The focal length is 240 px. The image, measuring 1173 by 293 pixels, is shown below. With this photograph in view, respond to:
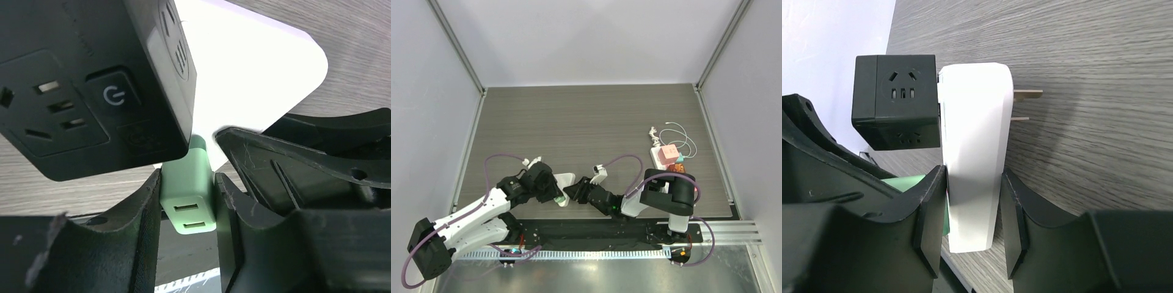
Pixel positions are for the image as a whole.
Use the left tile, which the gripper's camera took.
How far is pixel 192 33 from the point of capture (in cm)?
11.6

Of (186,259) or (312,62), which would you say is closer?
(312,62)

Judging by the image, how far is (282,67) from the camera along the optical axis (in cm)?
12.8

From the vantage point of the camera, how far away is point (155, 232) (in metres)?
0.11

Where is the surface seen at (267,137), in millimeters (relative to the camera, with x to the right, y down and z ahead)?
(43, -6, 145)

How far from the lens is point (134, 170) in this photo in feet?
0.64

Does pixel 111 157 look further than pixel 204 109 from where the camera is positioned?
No

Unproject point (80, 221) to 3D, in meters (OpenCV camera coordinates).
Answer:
(-0.095, 0.060, 0.196)

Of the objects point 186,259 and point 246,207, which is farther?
point 186,259

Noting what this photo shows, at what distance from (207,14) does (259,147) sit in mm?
78

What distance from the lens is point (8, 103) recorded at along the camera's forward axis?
0.07 metres

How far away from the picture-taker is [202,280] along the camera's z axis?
1.069ft

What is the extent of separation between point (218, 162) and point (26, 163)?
12.8 centimetres

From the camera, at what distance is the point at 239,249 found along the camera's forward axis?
7.7 cm

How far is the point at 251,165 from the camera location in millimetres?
153

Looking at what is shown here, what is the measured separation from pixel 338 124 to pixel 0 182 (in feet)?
0.77

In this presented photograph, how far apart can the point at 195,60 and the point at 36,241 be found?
11.2 centimetres
